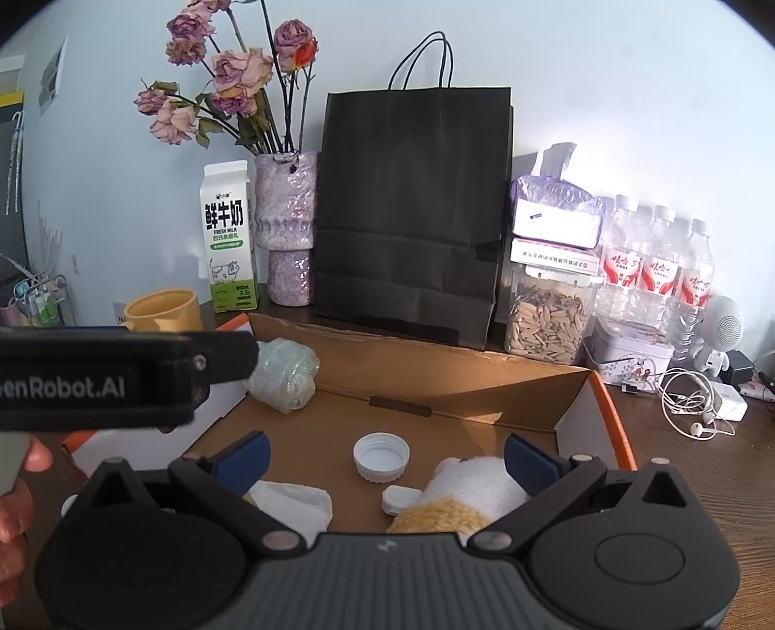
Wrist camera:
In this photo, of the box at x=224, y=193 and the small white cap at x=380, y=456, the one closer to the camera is the small white cap.
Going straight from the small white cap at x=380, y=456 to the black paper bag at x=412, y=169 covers 0.338 metres.
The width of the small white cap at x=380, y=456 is 0.040 metres.
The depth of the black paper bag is 0.407 metres.
